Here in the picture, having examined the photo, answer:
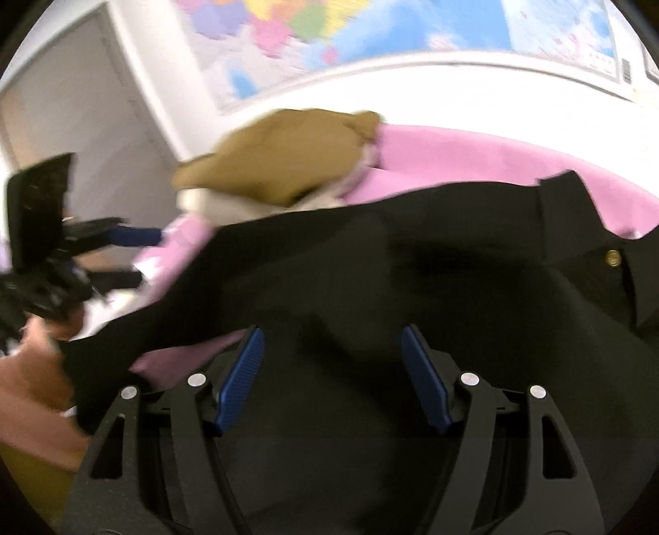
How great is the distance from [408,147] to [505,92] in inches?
6.20

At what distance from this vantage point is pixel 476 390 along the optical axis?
0.06 meters

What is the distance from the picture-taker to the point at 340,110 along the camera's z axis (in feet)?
1.19

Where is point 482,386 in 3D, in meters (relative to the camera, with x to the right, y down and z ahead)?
(0.048, 0.037, 0.061)

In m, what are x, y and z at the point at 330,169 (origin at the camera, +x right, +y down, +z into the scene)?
(0.003, -0.100, 0.247)

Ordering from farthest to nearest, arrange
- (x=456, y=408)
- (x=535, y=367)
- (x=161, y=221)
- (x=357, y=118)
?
(x=161, y=221) → (x=357, y=118) → (x=535, y=367) → (x=456, y=408)

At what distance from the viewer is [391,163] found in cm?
32.8

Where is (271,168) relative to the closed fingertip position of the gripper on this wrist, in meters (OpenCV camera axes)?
(-0.060, -0.139, 0.114)

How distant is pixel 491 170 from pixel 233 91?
0.59 metres

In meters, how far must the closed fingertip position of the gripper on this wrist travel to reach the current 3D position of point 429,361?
0.06

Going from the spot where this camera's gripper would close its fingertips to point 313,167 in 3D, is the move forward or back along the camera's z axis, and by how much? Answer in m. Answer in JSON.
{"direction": "forward", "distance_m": 0.115}

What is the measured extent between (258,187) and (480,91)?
0.28m

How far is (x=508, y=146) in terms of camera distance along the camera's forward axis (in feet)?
0.69

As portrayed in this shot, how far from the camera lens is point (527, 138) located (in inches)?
7.68

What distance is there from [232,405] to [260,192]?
8.99 inches

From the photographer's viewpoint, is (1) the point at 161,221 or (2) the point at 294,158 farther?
(1) the point at 161,221

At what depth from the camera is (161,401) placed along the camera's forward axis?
5.9 centimetres

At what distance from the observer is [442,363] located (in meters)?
0.08

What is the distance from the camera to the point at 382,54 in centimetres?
23.7

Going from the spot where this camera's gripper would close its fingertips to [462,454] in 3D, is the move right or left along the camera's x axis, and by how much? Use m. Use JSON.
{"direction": "right", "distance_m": 0.030}

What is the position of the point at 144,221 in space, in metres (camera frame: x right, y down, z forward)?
(-0.851, -0.216, 0.940)

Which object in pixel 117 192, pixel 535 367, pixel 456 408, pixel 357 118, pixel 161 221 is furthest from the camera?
pixel 161 221

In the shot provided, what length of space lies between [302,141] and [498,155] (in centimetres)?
22.6

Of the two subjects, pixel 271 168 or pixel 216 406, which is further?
pixel 271 168

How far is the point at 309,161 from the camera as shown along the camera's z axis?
24.5cm

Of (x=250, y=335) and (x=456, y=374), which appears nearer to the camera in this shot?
(x=456, y=374)

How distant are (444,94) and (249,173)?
255mm
